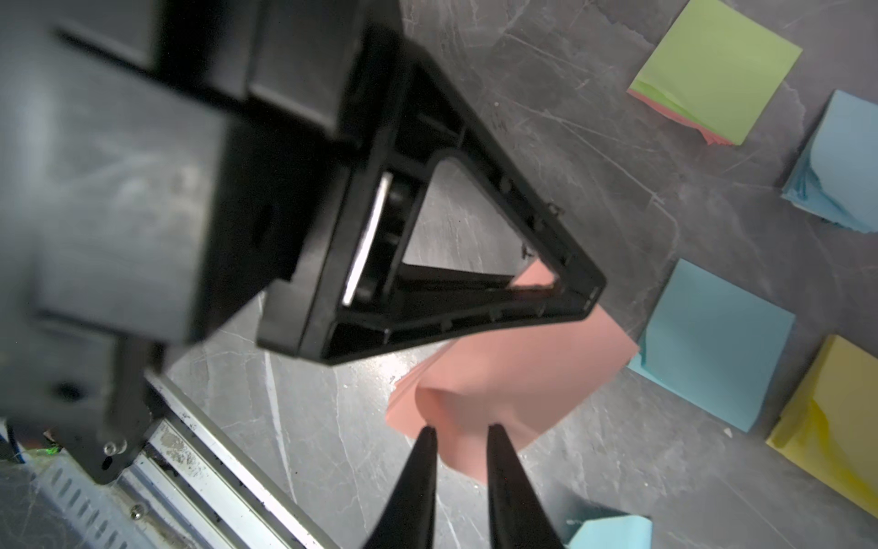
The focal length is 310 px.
the fingertips are the origin. camera axes are x right, y down, z forward. where is the pale green page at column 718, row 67, in meters?

[0.170, -0.171, 0.103]

